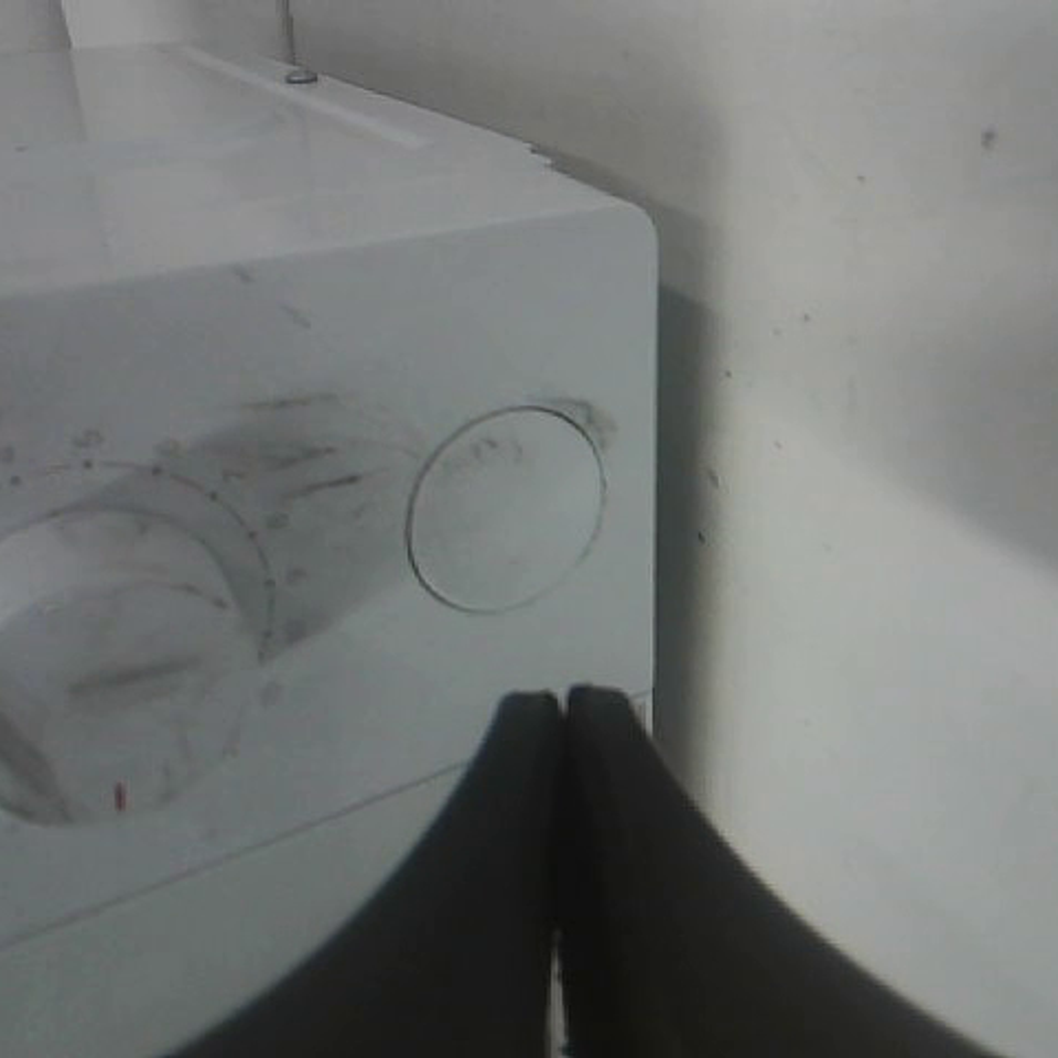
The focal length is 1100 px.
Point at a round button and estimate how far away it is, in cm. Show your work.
Position in the image: (508, 503)
Endpoints: (429, 585), (581, 433)
Apparent size = sqrt((581 - 429)^2 + (585 - 433)^2) = 215 px
Physical size ≈ 3.4 cm
Depth = focal length * physical size / apparent size = 1100 * 3.4 / 215 = 17.4 cm
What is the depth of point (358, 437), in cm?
15.8
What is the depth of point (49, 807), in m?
0.14
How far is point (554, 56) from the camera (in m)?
0.22
